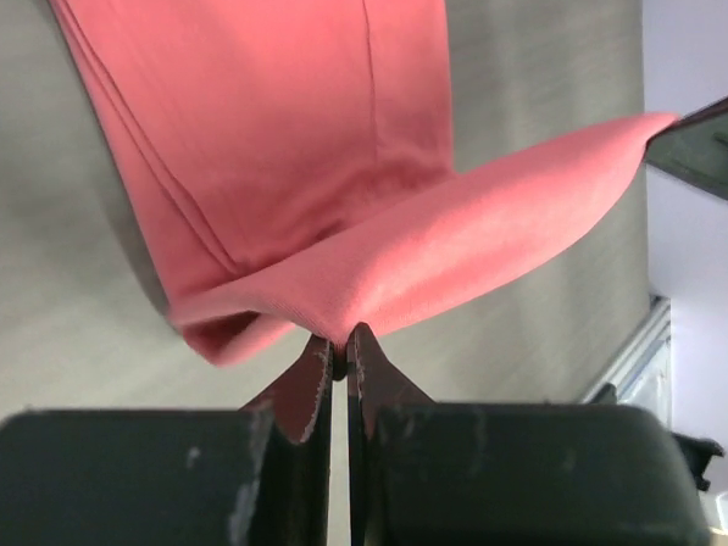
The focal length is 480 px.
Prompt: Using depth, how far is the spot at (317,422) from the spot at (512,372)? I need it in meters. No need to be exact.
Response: 0.46 m

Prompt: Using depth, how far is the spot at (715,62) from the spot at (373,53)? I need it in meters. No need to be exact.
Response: 0.49 m

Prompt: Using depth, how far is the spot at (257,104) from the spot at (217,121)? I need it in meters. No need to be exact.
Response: 0.03 m

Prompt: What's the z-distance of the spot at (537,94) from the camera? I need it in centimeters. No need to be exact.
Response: 45 cm

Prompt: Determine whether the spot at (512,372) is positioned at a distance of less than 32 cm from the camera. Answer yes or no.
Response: No

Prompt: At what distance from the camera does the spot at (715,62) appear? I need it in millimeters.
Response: 571 mm

